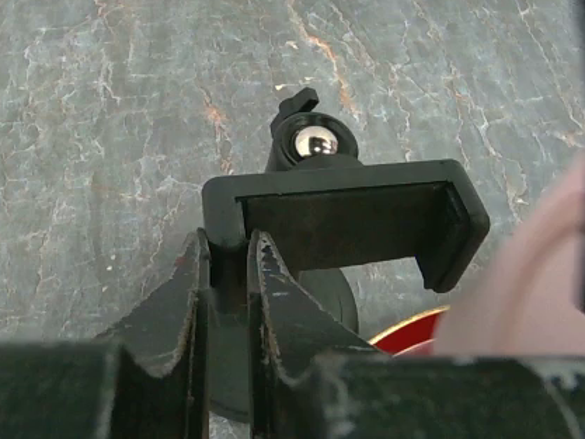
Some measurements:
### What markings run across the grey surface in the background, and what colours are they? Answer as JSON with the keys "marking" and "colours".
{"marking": "thin, crack-like veins", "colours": ["white", "rusty orange"]}

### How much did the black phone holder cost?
The photo doesn't show what the phone holder cost, so I can't tell.

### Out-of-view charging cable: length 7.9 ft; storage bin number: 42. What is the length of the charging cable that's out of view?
The charging cable is listed as 7.9 ft long.

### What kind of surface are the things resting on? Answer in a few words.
A grey, stone-look surface

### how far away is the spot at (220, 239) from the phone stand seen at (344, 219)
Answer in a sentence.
Between the phone stand seen at (344, 219) and the spot at (220, 239), the distance is 0.035 metres.

